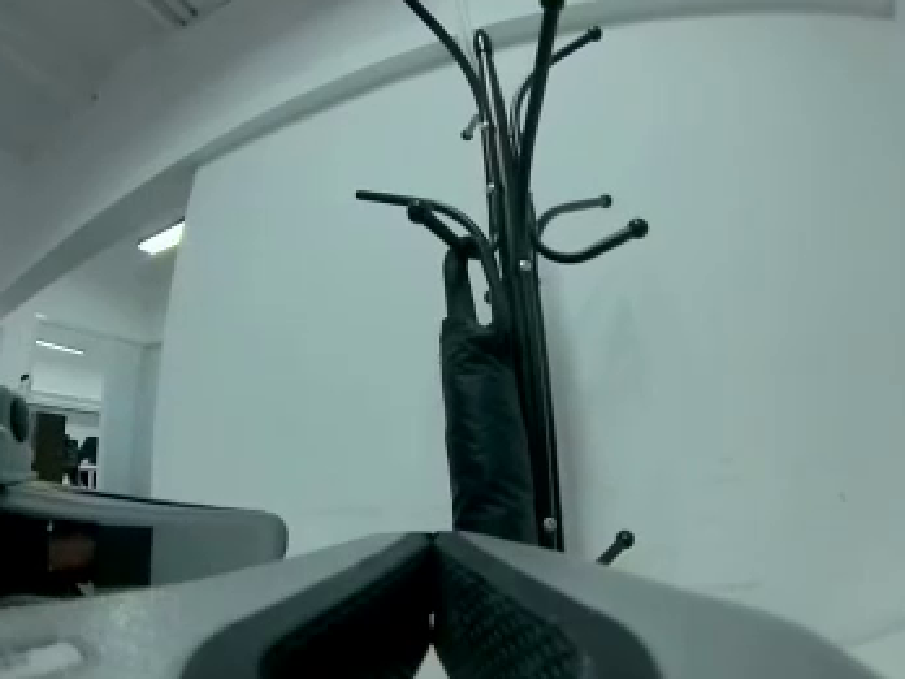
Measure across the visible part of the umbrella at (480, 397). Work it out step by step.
Actual size ~ 6.2 cm
Edges: (443, 401), (518, 393)
Apparent size = sqrt((518 - 443)**2 + (401 - 393)**2) = 75 px
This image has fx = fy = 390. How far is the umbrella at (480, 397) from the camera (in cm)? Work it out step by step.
Distance = focal length * actual size / apparent size = 390 * 6.2 / 75 = 32.2 cm
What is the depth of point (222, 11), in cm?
186.1
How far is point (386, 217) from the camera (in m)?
0.93
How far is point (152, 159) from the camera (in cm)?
155.4
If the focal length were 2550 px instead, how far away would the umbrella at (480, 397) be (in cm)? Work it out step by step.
Distance = focal length * actual size / apparent size = 2550 * 6.2 / 75 = 210.8 cm
